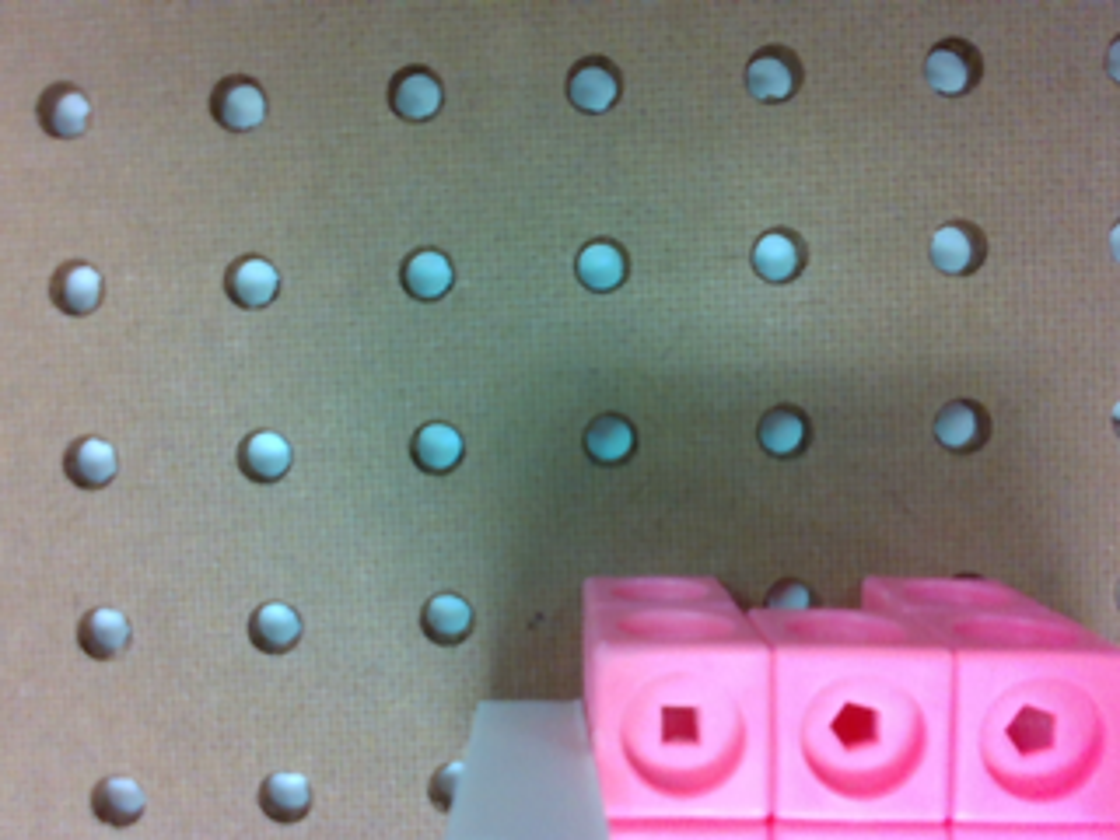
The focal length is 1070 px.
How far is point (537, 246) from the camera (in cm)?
15.5
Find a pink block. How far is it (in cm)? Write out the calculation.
Position in the image: (862, 677)
Edge pixels: (775, 715), (950, 715)
Size in the image = 950 - 775 = 175 px
Physical size ≈ 1.9 cm
Distance from the camera = focal length · physical size / size in the image = 1070 · 1.9 / 175 = 11.6 cm
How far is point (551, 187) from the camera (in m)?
0.155
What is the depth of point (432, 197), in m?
0.155
